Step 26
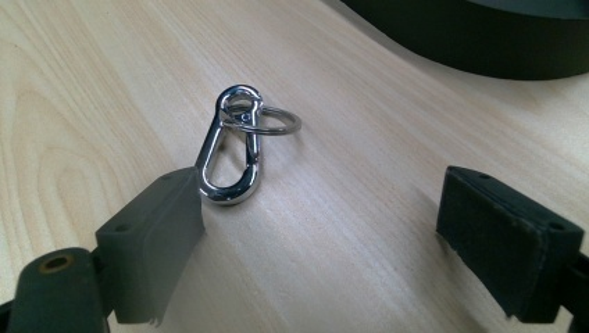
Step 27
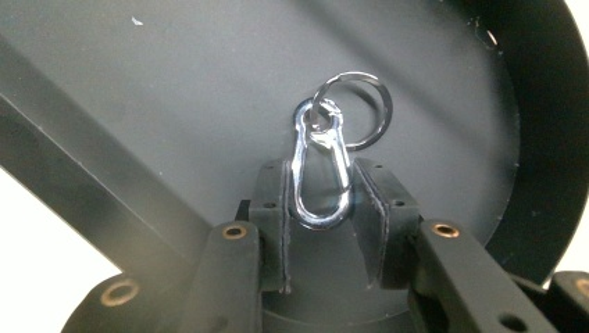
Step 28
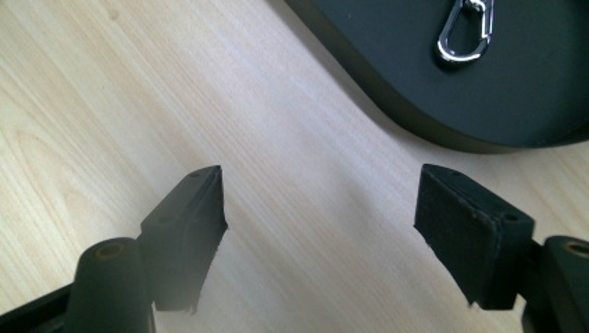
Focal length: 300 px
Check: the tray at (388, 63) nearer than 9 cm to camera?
no

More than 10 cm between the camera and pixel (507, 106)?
yes

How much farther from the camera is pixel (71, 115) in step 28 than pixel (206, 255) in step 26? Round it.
7 cm

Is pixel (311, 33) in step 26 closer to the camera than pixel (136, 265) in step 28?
no

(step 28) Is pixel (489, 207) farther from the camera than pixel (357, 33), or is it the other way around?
pixel (357, 33)

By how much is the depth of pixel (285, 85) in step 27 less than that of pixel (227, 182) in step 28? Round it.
4 cm

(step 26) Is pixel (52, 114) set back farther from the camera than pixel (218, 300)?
yes

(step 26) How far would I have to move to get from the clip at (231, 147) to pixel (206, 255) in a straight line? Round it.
4 cm

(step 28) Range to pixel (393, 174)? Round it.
15 cm

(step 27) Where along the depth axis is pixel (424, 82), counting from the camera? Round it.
12 cm

